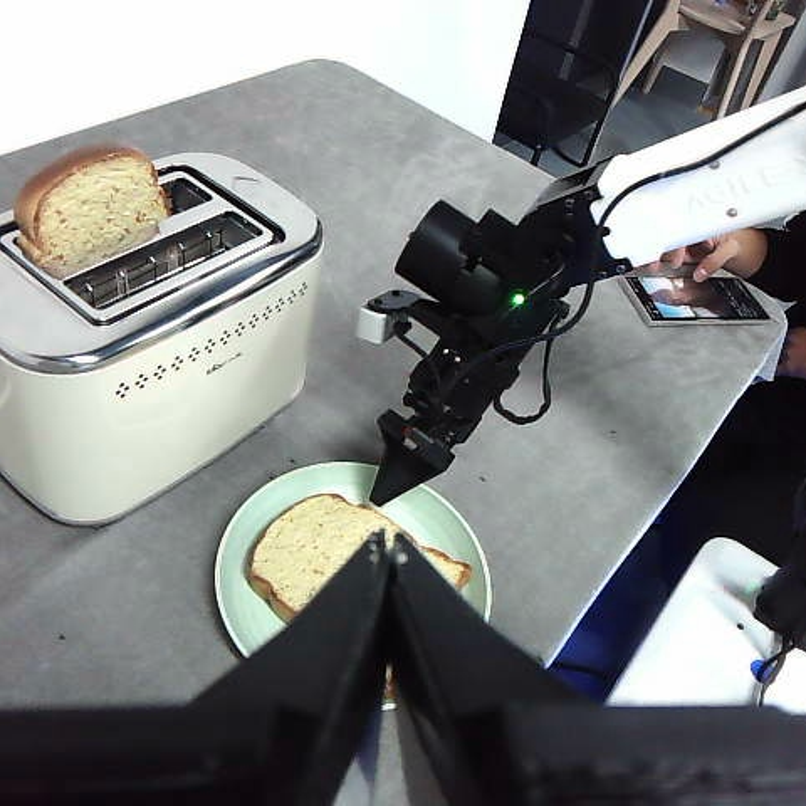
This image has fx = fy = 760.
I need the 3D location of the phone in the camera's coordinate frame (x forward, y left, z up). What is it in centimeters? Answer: 88.3, -32.4, 11.8
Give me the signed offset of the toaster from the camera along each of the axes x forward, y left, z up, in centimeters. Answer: 45.4, 16.1, 1.6
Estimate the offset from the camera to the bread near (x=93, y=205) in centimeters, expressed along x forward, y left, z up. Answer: 49.9, 19.1, 12.9
